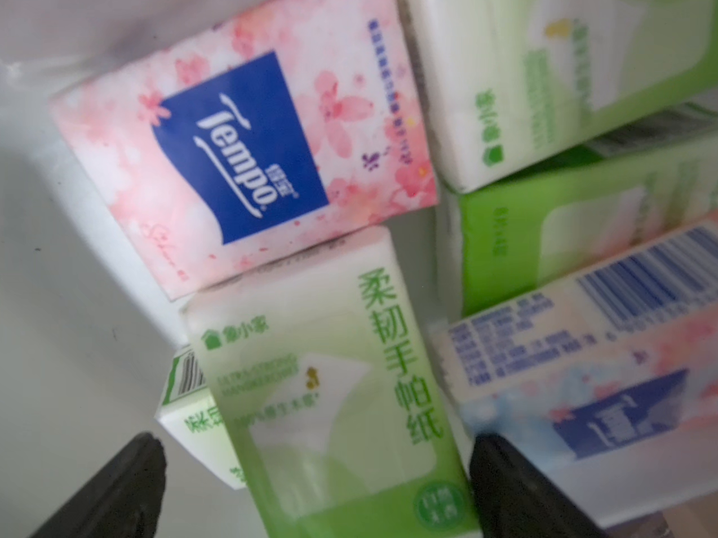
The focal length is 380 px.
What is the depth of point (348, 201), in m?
0.09
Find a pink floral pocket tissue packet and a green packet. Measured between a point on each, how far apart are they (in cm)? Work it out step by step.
Pink floral pocket tissue packet: at (248, 146), depth ~ 8.3 cm
Green packet: at (304, 334), depth ~ 8.8 cm
Offset across the image ~ 4.1 cm
Depth offset = 8.8 - 8.3 = 0.5 cm
Straight-line distance = sqrt(offset across the image**2 + depth offset**2) = sqrt(4.1**2 + 0.5**2) = 4.1 cm
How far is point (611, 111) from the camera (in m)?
0.08
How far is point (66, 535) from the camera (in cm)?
6.4
